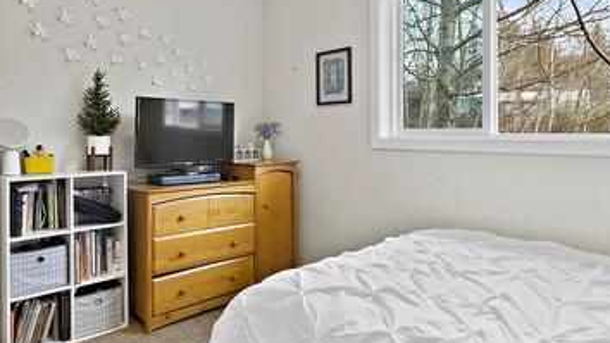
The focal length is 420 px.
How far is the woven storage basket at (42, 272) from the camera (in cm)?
217.6
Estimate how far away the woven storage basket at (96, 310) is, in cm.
236.1
